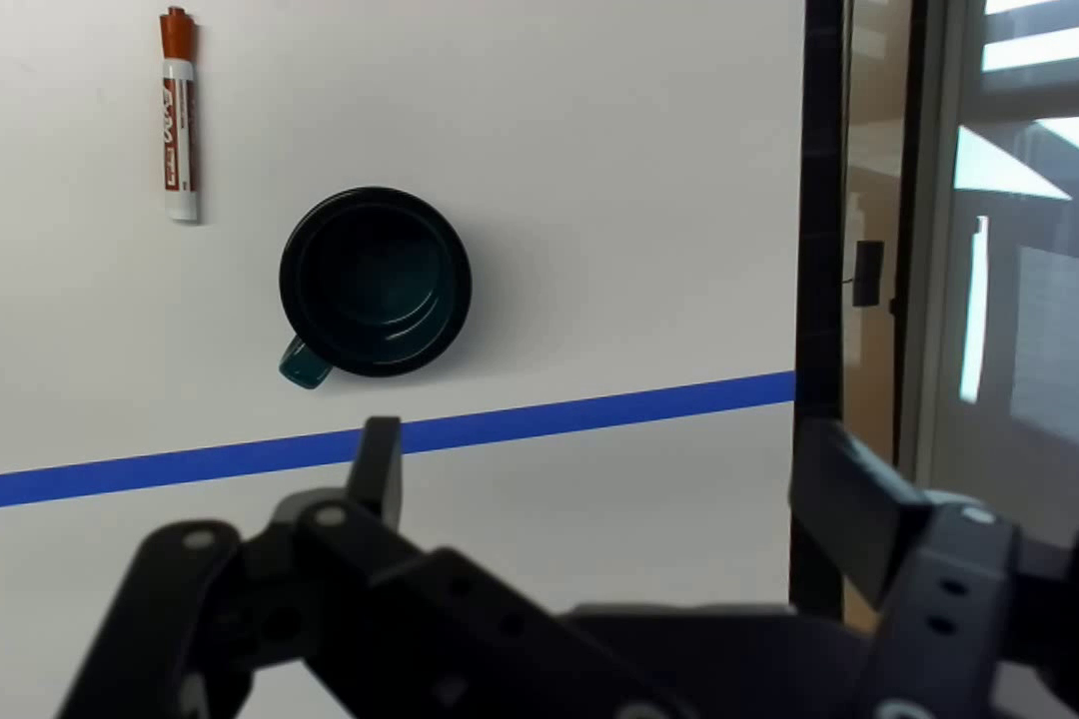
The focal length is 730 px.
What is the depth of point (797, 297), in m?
0.52
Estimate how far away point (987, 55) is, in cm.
112.2
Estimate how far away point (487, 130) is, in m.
0.46
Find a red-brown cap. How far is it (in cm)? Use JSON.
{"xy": [175, 48], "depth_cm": 42.2}
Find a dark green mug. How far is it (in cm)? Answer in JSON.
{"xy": [375, 266], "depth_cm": 47.0}
